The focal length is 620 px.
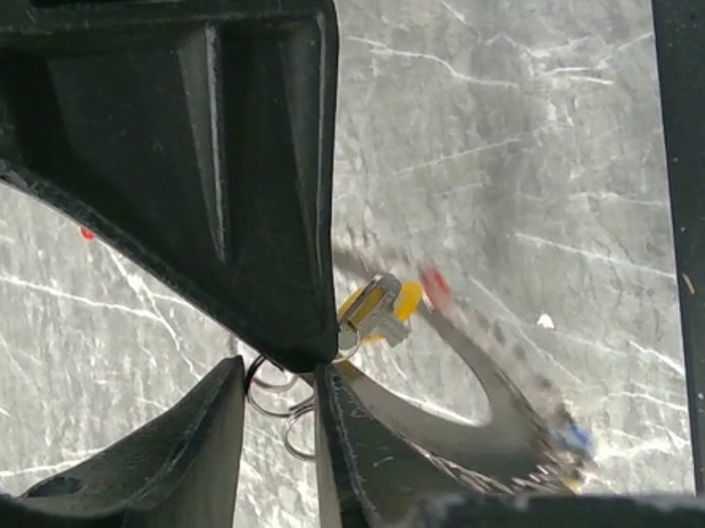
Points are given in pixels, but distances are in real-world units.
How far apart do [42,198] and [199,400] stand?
4.5 centimetres

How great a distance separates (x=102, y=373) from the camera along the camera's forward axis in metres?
0.579

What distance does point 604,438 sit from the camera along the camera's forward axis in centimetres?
37.4

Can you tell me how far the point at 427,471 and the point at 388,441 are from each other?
1.3cm

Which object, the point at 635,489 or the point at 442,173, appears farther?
the point at 442,173

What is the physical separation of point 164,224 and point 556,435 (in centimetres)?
33.2

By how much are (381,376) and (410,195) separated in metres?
0.129

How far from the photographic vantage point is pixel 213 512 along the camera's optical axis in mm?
103

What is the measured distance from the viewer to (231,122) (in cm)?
12.1

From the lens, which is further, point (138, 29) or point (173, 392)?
point (173, 392)

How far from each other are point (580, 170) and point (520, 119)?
0.050m

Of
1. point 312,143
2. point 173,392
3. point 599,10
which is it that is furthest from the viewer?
point 173,392

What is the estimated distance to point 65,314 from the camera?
1.990 feet

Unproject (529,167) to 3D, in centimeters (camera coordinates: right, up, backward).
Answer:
(11.0, 6.0, -40.2)

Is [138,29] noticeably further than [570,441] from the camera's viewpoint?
No

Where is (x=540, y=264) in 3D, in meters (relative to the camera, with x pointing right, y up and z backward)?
(0.116, 0.000, -0.396)

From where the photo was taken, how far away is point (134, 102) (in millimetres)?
113

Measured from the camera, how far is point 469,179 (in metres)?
0.419

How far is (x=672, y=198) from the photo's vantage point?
1.206ft

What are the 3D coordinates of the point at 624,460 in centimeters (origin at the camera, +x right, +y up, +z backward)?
(15.9, -11.5, -36.8)

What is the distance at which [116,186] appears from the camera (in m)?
0.114

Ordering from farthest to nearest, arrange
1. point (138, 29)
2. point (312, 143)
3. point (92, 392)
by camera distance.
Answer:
point (92, 392) > point (312, 143) > point (138, 29)
